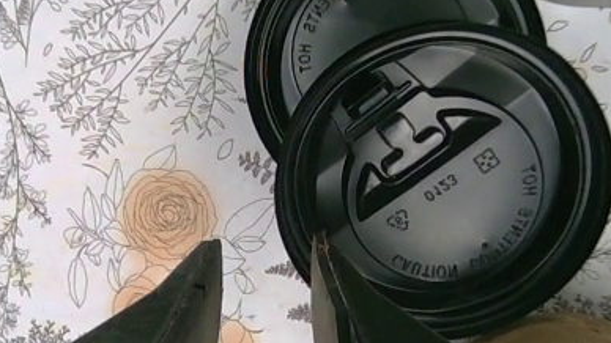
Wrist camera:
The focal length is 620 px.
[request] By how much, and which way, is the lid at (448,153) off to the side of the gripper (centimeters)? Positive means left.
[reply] -5.1
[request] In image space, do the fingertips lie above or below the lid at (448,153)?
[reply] below
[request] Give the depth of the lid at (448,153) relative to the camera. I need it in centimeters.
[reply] 17.5
